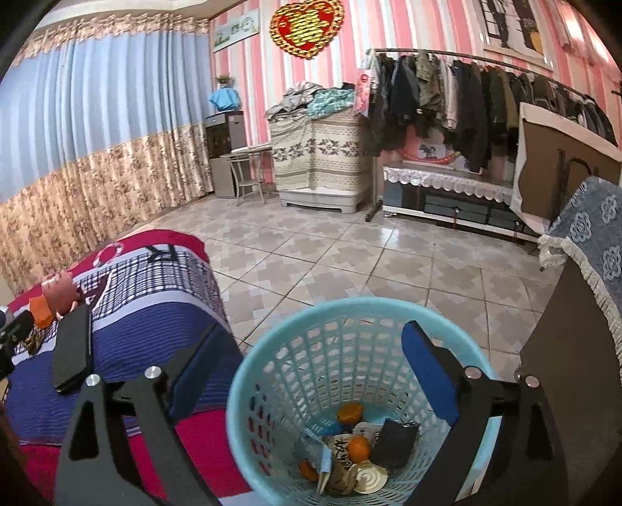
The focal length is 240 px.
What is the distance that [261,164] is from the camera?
7.997ft

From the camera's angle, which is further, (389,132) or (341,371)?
(389,132)

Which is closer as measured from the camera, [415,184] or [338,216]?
[415,184]

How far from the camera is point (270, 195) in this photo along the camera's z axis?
2.508 m

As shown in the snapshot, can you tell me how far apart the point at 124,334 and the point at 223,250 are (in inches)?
52.09

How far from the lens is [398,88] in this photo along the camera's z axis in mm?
1212

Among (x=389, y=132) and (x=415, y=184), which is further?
(x=415, y=184)

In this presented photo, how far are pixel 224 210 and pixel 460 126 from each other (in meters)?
2.138

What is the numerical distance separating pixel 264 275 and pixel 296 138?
3.844 ft

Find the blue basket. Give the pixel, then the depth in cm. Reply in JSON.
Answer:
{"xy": [271, 338], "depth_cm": 23.3}

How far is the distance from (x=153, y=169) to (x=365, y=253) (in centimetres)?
235.0

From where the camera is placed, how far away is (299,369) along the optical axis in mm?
275

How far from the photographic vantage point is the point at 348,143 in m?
1.617

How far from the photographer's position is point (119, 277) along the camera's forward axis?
32.5cm

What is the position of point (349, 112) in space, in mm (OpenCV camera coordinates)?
(267, -1022, 1480)

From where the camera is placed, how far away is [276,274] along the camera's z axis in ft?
3.990

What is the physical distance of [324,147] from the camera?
1.699 metres

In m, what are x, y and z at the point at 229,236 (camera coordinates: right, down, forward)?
(-0.604, -0.137, 1.682)
